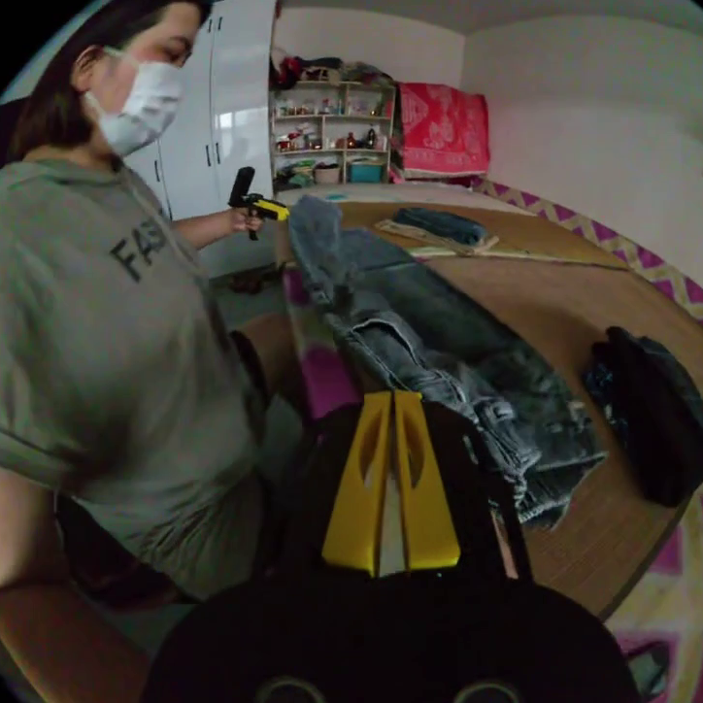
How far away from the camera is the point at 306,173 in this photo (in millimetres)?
3582

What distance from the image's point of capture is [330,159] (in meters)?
3.595

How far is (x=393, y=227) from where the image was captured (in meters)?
1.389

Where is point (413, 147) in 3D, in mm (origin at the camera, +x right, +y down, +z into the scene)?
(689, -2766, 3137)

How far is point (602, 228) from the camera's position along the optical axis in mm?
1825

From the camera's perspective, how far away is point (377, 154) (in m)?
3.565

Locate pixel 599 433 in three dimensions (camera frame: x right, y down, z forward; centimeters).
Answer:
(50.3, 15.1, 39.5)

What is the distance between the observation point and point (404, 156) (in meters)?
3.210

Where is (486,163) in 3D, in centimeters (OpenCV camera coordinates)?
(174.3, -273.7, 314.1)

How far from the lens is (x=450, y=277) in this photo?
0.967m

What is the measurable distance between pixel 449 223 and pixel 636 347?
1.064m

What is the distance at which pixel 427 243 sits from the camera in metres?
1.272

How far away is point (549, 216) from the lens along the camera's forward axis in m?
2.456
